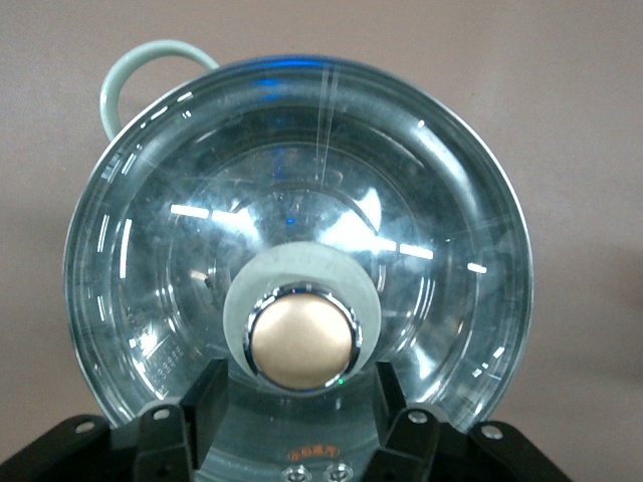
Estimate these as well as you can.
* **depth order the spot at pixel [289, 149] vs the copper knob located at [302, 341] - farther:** spot at pixel [289, 149]
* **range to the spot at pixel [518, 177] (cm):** 34.3
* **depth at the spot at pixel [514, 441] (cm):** 10.2
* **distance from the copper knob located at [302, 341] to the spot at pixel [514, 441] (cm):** 7.4
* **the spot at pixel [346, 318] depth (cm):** 14.6
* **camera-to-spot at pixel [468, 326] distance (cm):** 21.8
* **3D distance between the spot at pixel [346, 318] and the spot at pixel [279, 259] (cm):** 3.9
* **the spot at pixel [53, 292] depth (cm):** 32.6
